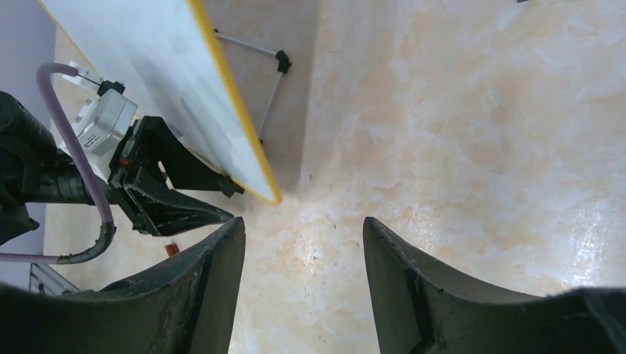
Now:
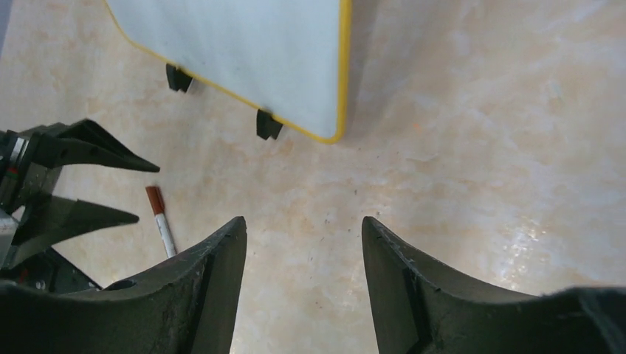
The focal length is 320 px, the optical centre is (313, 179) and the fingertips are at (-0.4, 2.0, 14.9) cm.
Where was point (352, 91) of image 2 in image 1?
[314, 132]
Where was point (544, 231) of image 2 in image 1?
[514, 241]
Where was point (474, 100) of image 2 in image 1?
[423, 122]
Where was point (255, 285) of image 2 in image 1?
[266, 325]
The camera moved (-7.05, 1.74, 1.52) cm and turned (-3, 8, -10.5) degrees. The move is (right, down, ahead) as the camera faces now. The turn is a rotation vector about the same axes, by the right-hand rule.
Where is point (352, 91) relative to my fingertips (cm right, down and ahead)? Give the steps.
In image 1: (314, 132)
Lens distortion: small
Without the rotation = (314, 132) rotated by (3, -8, 10.5) degrees = (279, 111)
Disparity in x = 279 - 352 = -73 px
Pixels from centre = 279 - 313 = -34 px
Depth = (focal length * move right - pixels from centre * move ahead) / disparity = (320 * (-7.05) - (-34) * 1.52) / (-73) = (-2256 - (-51.68)) / (-73) = -2204.32 / (-73) = 30.2 cm
Right of the camera = (x - centre x) * depth / focal length = (352 - 313) * 30.2 / 320 = 3.7 cm
Down from the camera = (y - centre y) * depth / focal length = (91 - 179) * 30.2 / 320 = -8.3 cm
From the fingertips = (right, down, depth) - fingertips = (3.7, -8.3, 30.2) - (-0.4, 2.0, 14.9) = (4.1, -10.3, 15.3) cm
If I closed now, would that point be between the fingertips? no
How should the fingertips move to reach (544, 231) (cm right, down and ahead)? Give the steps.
In image 1: (514, 241)
Lens distortion: small
Without the rotation = (514, 241) rotated by (3, -8, 10.5) degrees = (443, 249)
Disparity in x = 443 - 544 = -101 px
Pixels from centre = 443 - 313 = 130 px
Depth = (focal length * move right - pixels from centre * move ahead) / disparity = (320 * (-7.05) - 130 * 1.52) / (-101) = (-2256 - 197.6) / (-101) = -2453.6 / (-101) = 24.3 cm
Right of the camera ~ 17.8 cm
Down from the camera ~ 4.0 cm
From the fingertips = (right, down, depth) - fingertips = (17.8, 4.0, 24.3) - (-0.4, 2.0, 14.9) = (18.2, 2.0, 9.4) cm
If I closed now, would that point be between the fingertips? no
